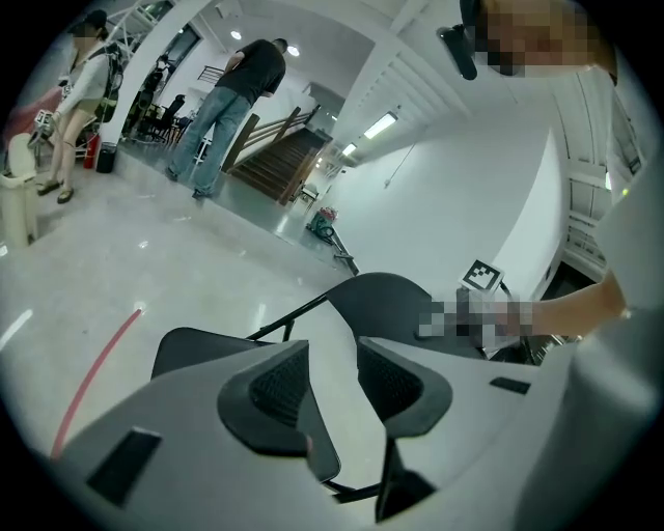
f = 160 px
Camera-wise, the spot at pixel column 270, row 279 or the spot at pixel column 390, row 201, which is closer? The spot at pixel column 270, row 279.
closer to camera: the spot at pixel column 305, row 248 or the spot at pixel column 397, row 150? The spot at pixel column 305, row 248.
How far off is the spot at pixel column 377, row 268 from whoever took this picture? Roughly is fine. 1.6 meters.
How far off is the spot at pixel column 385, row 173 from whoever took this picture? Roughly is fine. 2.5 meters.
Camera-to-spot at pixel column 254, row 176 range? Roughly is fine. 3.0 meters.
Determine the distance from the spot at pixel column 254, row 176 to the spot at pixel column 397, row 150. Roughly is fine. 3.0 meters.
